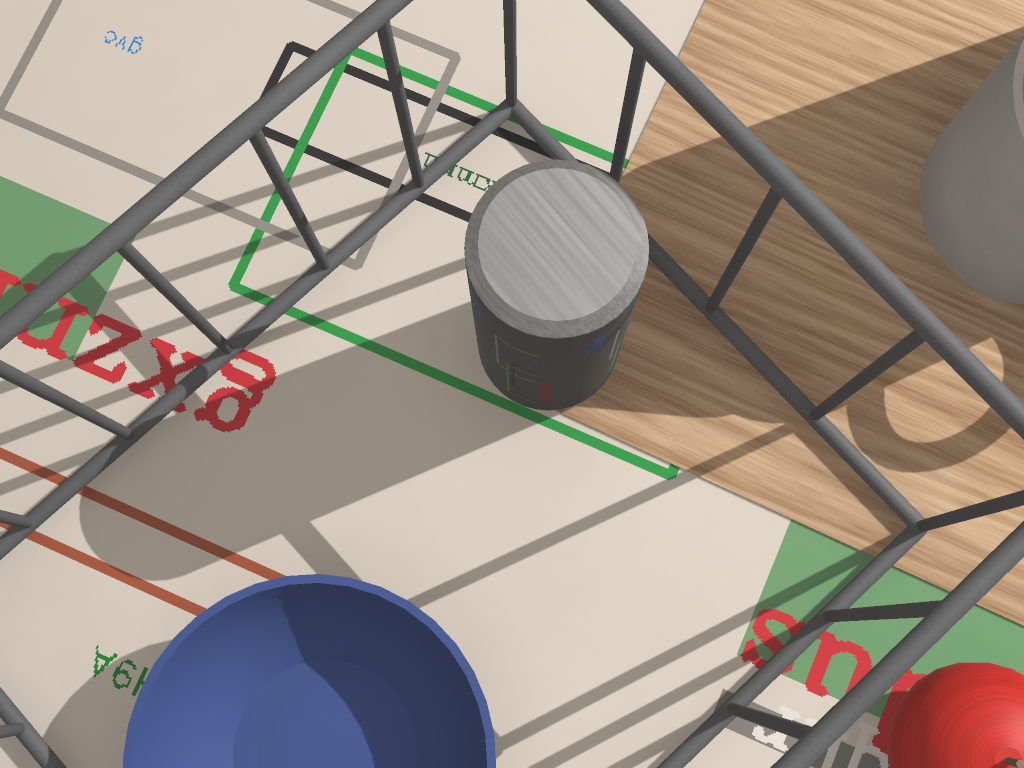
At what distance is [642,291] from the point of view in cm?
52.4

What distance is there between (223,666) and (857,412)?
250 millimetres

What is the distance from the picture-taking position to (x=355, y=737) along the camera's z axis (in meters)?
0.490

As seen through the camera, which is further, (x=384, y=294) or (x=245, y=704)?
(x=384, y=294)

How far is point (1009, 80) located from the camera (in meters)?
0.433

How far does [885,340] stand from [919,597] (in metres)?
0.097

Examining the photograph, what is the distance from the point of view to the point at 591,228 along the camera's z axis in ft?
1.277

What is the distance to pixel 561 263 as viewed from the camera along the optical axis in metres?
0.387

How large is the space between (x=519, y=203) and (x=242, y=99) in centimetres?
19.4

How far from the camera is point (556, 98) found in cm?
53.9

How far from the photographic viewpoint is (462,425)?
1.692 feet

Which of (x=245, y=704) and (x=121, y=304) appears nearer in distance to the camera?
(x=245, y=704)

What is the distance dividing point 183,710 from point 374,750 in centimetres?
6.9

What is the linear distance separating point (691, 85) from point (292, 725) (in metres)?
0.268

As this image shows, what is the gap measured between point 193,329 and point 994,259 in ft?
0.977

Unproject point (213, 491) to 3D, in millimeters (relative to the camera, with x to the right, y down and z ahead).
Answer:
(-112, 40, 512)

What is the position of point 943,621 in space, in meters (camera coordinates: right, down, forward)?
(0.110, 0.060, 0.347)

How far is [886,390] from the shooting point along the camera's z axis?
0.516 meters

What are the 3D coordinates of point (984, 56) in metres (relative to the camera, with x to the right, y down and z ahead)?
(0.187, -0.129, 0.540)

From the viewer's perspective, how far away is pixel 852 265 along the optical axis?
0.367m
